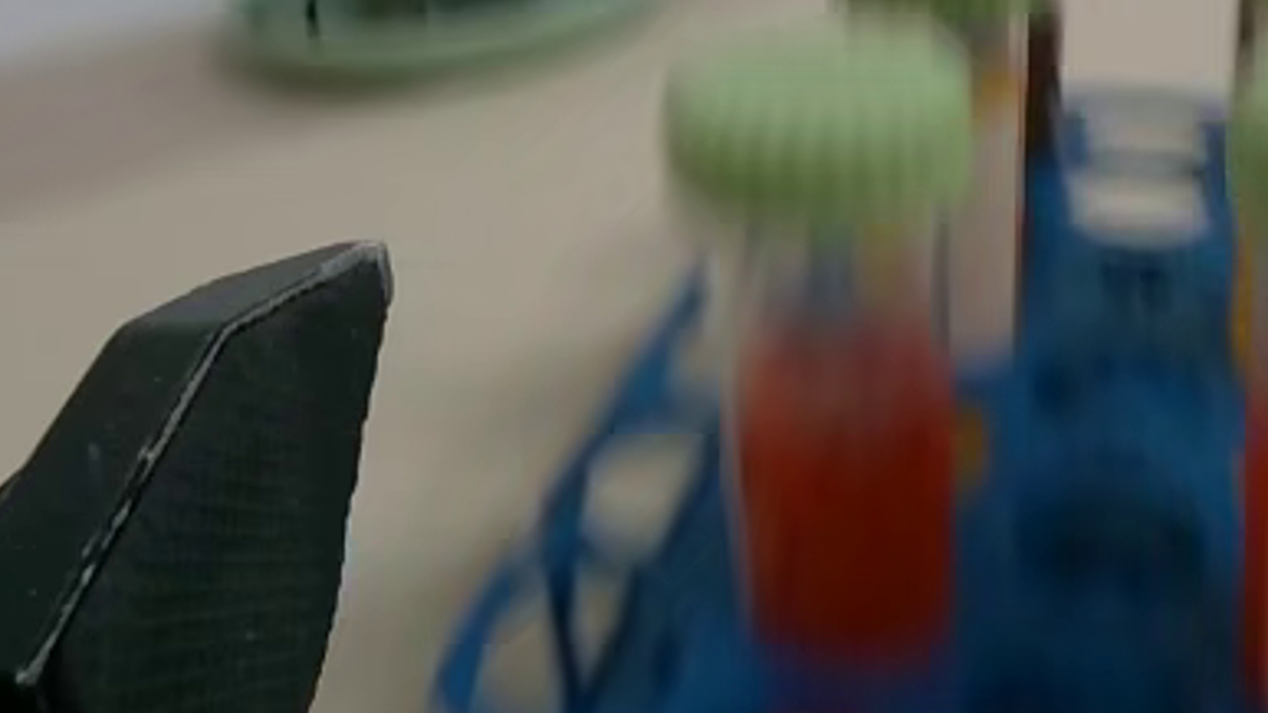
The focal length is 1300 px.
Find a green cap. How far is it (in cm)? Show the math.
Location: (826, 123)
Opposite edges: (665, 126), (967, 126)
Span in the image = 967 - 665 = 302 px
Real span ~ 3.1 cm
Depth = focal length * real span / span in the image = 1300 * 3.1 / 302 = 13.3 cm
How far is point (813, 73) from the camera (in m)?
0.139
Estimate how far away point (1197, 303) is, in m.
0.224
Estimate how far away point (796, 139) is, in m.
0.129
